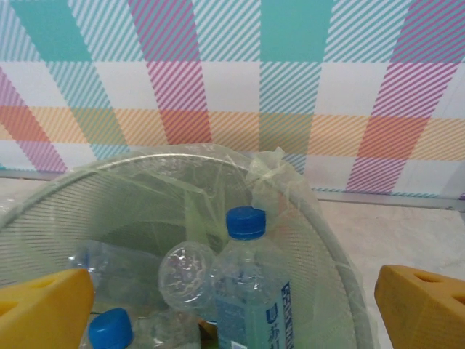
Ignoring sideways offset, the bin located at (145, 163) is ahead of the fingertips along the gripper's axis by 156 mm.
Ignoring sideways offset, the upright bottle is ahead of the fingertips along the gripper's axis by 94 mm.
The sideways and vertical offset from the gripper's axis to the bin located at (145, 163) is 74 mm to the left and 27 mm down.
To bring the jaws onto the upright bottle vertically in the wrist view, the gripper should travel 101 mm down.
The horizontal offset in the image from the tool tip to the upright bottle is 12 mm to the right.
